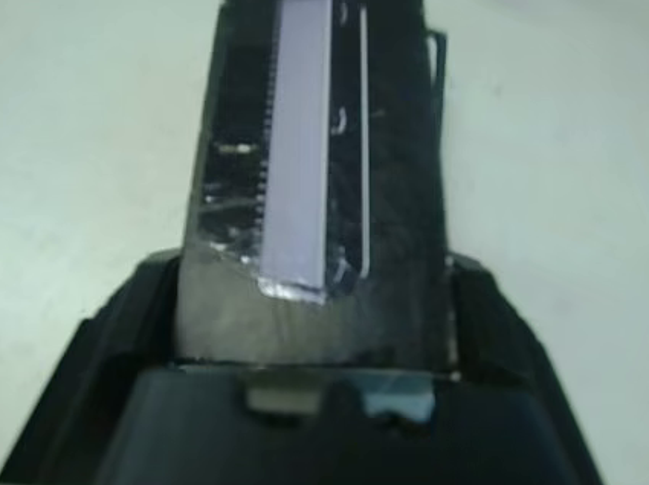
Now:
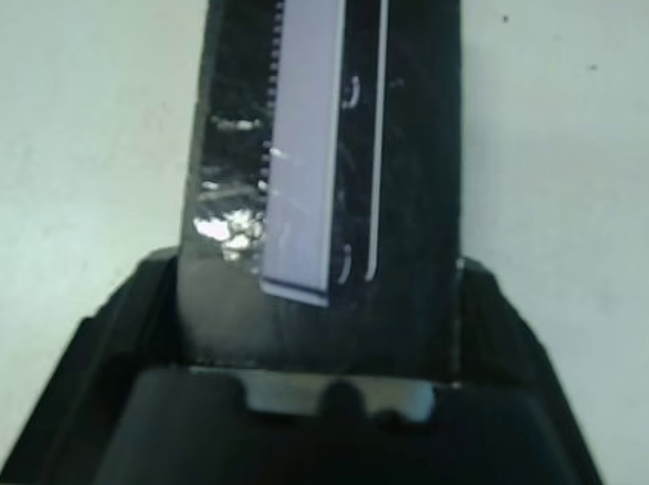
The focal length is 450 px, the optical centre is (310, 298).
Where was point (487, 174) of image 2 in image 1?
[457, 208]
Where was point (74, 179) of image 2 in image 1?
[153, 142]
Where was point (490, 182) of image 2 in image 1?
[459, 214]
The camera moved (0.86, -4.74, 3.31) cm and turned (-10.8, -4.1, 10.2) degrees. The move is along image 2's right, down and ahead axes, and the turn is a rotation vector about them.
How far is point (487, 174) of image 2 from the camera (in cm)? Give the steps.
In image 1: (457, 208)
Lens distortion: small
With the camera's turn undone = (457, 208) rotated by (10.8, 4.1, -10.2) degrees = (476, 81)
Shift in y = 81 - 174 = -93 px
Pixels from centre = 81 - 298 = -217 px
Depth = (focal length * move down - pixels from centre * move ahead) / shift = (450 * (-4.74) - (-217) * 3.31) / (-93) = (-2133 - (-718.27)) / (-93) = -1414.73 / (-93) = 15.2 cm
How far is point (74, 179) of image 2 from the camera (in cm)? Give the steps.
In image 1: (153, 142)
Lens distortion: small
With the camera's turn undone = (153, 142) rotated by (10.8, 4.1, -10.2) degrees = (143, 76)
Shift in y = 76 - 179 = -103 px
Pixels from centre = 76 - 298 = -222 px
Depth = (focal length * move down - pixels from centre * move ahead) / shift = (450 * (-4.74) - (-222) * 3.31) / (-103) = (-2133 - (-734.82)) / (-103) = -1398.18 / (-103) = 13.6 cm
